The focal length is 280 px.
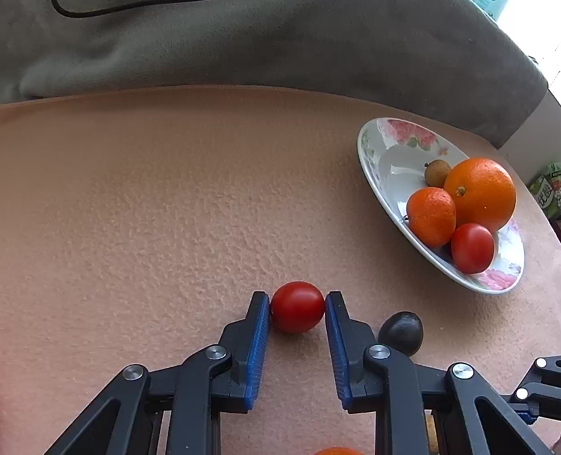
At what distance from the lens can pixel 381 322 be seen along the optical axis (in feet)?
0.456

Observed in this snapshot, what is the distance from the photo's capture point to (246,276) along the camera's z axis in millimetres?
137

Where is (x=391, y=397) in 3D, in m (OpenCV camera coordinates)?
(0.027, 0.043, 0.056)

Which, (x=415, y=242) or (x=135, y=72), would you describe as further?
(x=135, y=72)

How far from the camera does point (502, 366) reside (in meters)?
0.130

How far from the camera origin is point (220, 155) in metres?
0.182

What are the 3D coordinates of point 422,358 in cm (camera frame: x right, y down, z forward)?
(7.9, 7.4, 12.8)

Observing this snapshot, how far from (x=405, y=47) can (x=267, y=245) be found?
0.235 m

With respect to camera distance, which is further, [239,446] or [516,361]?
[516,361]

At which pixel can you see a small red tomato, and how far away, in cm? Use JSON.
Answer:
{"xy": [298, 306], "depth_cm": 11.3}

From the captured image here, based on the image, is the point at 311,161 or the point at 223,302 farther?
the point at 311,161

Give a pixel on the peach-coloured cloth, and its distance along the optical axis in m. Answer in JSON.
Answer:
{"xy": [122, 209], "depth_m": 0.140}

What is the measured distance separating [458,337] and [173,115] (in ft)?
0.850

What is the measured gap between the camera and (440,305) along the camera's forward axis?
15.4 cm

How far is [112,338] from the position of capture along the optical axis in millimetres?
101

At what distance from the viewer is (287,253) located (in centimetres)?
15.1

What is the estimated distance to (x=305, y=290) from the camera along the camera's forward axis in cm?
11.7

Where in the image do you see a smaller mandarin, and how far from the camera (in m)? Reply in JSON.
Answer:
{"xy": [431, 217], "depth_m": 0.154}

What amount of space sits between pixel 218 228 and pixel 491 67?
0.383 meters

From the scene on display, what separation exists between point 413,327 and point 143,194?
0.542ft

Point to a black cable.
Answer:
(76, 14)

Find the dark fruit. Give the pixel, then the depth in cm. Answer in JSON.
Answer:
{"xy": [401, 332], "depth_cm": 12.1}
